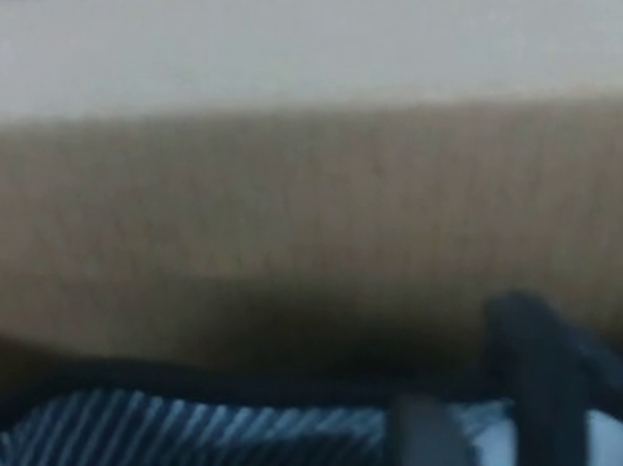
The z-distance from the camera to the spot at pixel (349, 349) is 19.4 centimetres.
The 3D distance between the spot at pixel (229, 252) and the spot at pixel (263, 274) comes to 0.8 centimetres.
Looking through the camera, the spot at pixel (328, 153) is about 15.6 centimetres away.
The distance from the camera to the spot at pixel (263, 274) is 17.7 centimetres.
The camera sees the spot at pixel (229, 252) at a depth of 17.2 centimetres.
